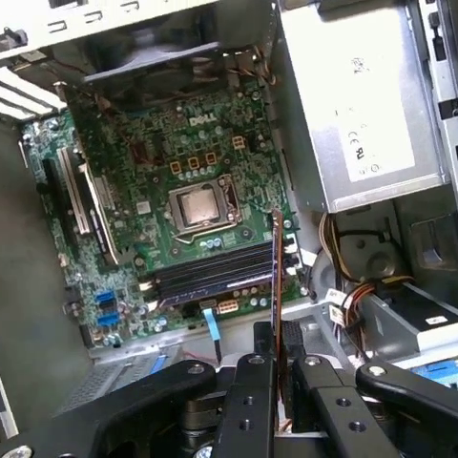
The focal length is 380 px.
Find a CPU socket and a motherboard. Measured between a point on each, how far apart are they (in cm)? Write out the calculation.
CPU socket: at (202, 207), depth: about 38.0 cm
Motherboard: at (160, 196), depth: about 38.5 cm
Difference across the image: about 4.5 cm
Depth difference = 38.5 - 38.0 = 0.5 cm
Total distance = sqrt(difference across the image^2 + depth difference^2) = sqrt(4.5^2 + 0.5^2) = 4.5 cm
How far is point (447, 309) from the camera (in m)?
0.273
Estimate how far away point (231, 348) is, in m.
0.417
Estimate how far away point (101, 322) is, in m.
0.393
